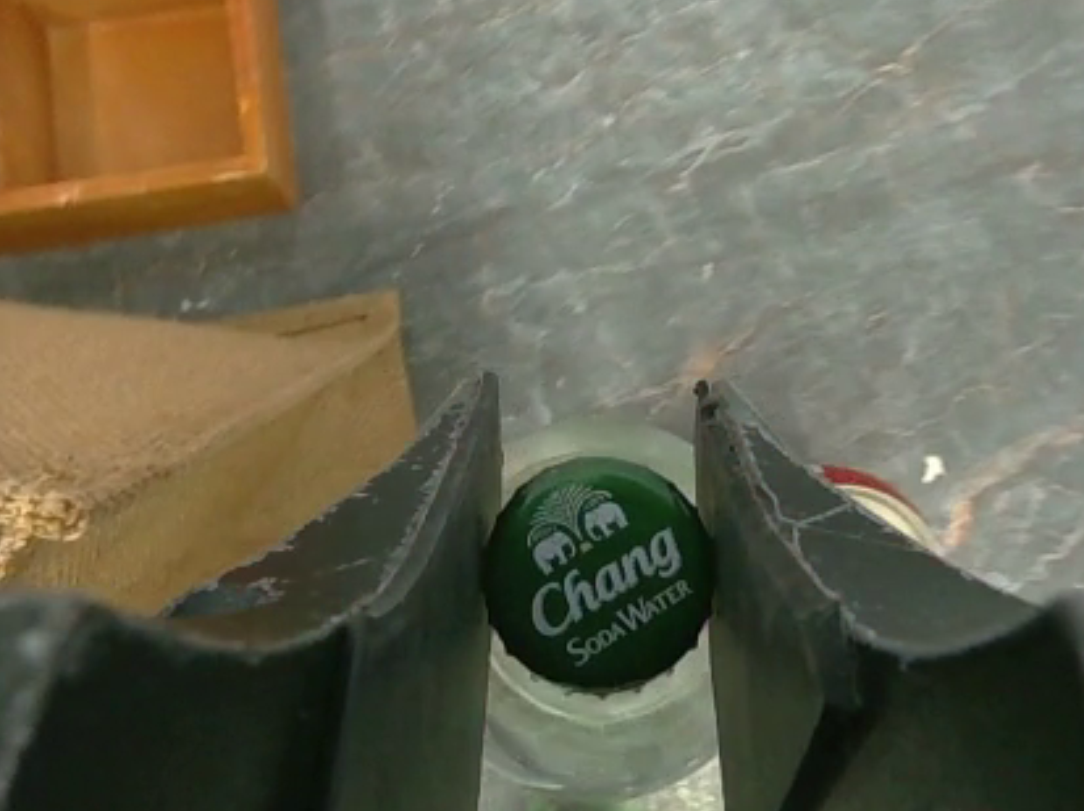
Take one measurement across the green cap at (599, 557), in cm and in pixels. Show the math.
True size ≈ 2.6 cm
Edges: (599, 457), (599, 688)
Size in pixels = 688 − 457 = 231 px
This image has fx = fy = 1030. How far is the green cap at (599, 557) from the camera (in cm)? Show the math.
Distance from the camera = focal length × true size ÷ size in pixels = 1030 × 2.6 ÷ 231 = 11.6 cm
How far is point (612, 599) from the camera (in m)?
0.12
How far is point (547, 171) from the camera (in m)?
0.40
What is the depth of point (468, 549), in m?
0.09
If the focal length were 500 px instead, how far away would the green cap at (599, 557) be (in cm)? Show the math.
Distance from the camera = focal length × true size ÷ size in pixels = 500 × 2.6 ÷ 231 = 5.6 cm
